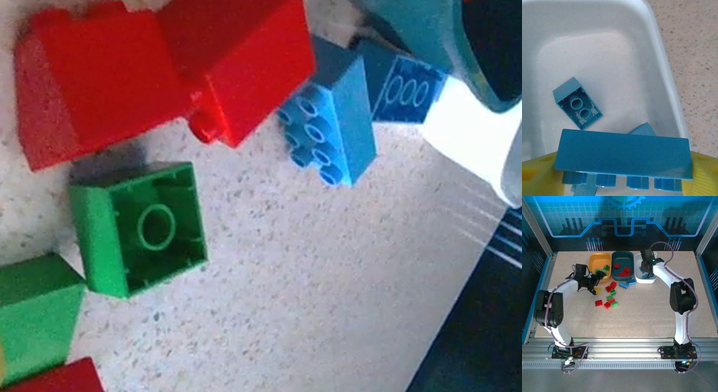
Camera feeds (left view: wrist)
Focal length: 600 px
sideways move to the green brick at pixel (142, 225) - left by 43 mm
remaining TCP advance to the green brick at pixel (142, 225) - 73 mm
